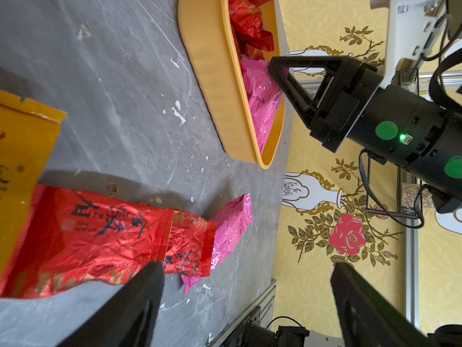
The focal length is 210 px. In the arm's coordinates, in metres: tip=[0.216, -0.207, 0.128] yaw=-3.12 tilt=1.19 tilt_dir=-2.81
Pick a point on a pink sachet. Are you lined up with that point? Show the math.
Pink sachet: pixel (233, 218)
Spot straight below the gripper: (107, 231)
Gap right in the image ≈ 0.157 m
Gap up in the image ≈ -0.059 m (measured in the arm's xy plane; from this camera angle, the point appears above the landing spot)
Image right, in the arm's axes = (cos(yaw), sin(yaw)) = (cos(-3.12), sin(-3.12)) = (-1.000, -0.022)
Image up, in the arm's axes = (-sin(yaw), cos(yaw)) = (0.022, -1.000)
Move = gap right × image right + gap up × image up = 0.157 × (-1.000, -0.022) + (-0.059) × (0.022, -1.000) = (-0.158, 0.056) m
Target = tip + move = (0.216, -0.207) + (-0.158, 0.056) = (0.058, -0.151) m
Distance to move = √((-0.158)² + 0.056²) = 0.168 m
Lined up (within 0.02 m)? 0.168 ≥ 0.02, so no
